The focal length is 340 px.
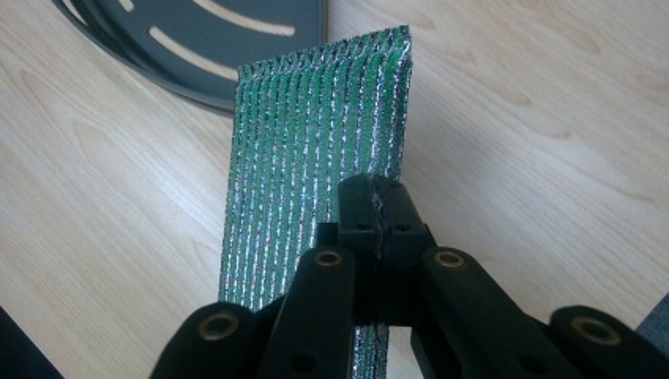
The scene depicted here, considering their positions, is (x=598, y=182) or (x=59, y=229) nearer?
(x=598, y=182)

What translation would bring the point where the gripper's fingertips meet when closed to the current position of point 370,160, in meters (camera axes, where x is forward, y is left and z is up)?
(0.007, -0.004, 0.017)

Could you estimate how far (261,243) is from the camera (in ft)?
0.511

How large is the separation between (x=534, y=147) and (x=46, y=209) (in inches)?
13.55

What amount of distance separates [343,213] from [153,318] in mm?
209

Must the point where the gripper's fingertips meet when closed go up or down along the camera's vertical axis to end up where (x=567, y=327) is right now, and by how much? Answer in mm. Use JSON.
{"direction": "down", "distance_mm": 16}

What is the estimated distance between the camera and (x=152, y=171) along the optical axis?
0.243 meters

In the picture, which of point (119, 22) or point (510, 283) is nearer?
point (510, 283)

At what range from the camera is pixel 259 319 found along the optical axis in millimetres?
61

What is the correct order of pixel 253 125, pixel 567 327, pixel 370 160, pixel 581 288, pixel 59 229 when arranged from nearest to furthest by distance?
pixel 567 327 → pixel 370 160 → pixel 253 125 → pixel 581 288 → pixel 59 229

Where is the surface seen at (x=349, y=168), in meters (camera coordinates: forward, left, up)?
(0.125, -0.006, 0.008)

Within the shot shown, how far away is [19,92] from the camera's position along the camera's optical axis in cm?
25.4

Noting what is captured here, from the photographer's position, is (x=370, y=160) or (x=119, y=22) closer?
(x=370, y=160)

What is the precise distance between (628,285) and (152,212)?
31.9 centimetres

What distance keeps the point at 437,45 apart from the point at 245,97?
14.8 cm

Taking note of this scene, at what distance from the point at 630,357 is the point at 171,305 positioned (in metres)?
0.246

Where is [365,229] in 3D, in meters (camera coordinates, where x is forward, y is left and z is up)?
(0.080, -0.007, -0.010)

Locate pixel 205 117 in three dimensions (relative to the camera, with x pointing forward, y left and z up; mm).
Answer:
(244, 91, 51)

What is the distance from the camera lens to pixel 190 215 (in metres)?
0.238

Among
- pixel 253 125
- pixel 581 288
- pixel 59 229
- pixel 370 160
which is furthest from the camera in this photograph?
pixel 59 229

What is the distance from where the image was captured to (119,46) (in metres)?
0.251

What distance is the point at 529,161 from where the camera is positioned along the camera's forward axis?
0.227m

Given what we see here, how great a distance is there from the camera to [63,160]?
24.8cm

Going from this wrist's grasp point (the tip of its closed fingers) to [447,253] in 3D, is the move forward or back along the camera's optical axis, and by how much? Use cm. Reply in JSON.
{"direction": "back", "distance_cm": 3.7}

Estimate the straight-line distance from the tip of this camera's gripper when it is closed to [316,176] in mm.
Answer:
30

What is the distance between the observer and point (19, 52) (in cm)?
25.7

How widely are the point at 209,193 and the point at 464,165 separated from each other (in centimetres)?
17.6
